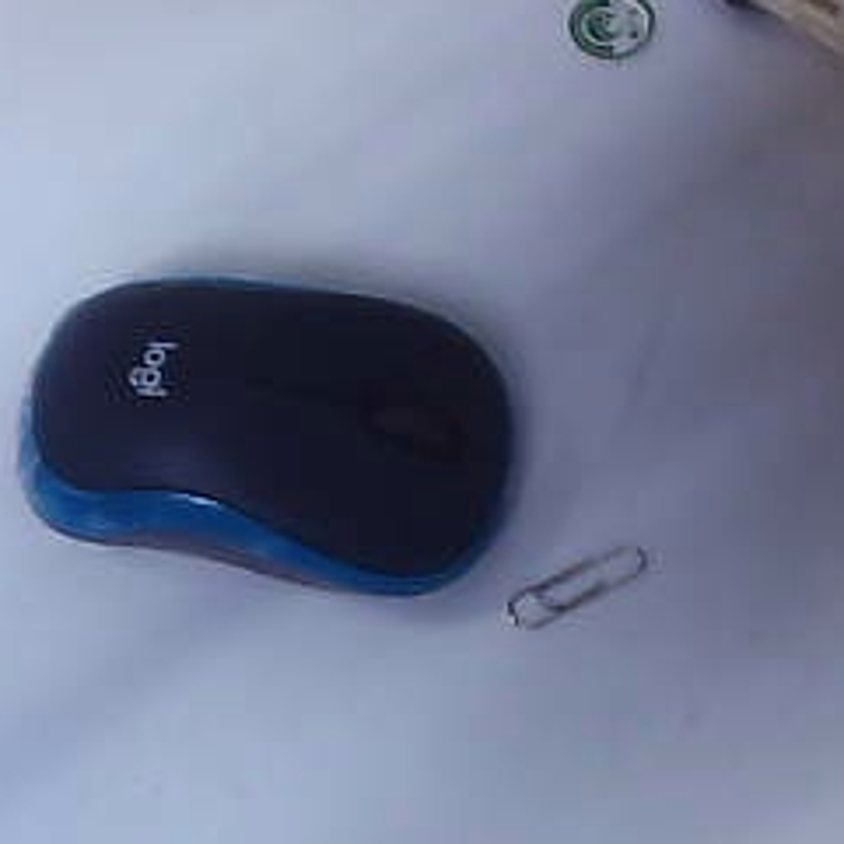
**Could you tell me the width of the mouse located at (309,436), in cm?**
~5.5 centimeters

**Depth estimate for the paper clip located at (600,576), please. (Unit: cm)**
~31.0 centimeters

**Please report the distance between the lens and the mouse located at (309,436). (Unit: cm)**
~29.2 centimeters

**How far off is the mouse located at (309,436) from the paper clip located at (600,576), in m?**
~0.065 meters

